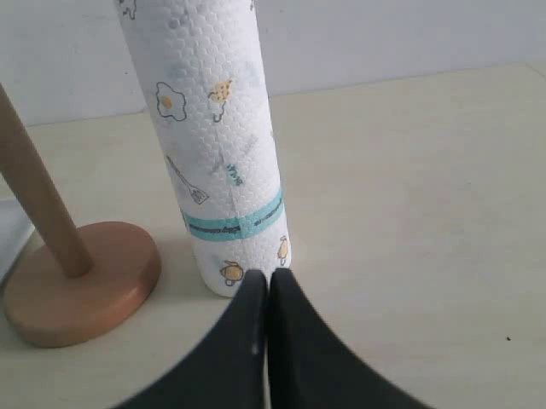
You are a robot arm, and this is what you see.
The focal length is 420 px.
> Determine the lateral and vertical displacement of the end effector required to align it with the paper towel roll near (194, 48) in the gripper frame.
0.041 metres to the left and 0.062 metres up
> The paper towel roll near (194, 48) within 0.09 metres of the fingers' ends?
no
